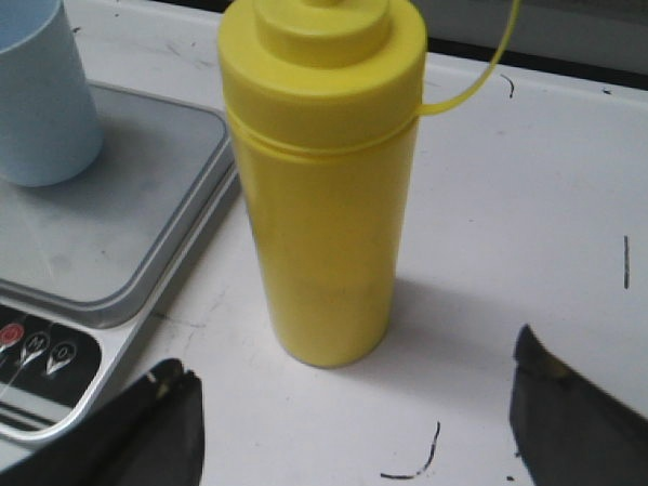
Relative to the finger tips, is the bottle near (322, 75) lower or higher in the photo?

higher

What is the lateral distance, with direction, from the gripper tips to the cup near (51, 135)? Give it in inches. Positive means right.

-5.7

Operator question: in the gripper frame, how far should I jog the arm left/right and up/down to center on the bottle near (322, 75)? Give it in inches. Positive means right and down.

[-0.3, -2.5]

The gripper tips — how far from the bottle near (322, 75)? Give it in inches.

3.3

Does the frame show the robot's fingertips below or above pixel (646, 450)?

above

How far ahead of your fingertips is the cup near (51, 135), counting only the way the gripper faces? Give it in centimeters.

16.4

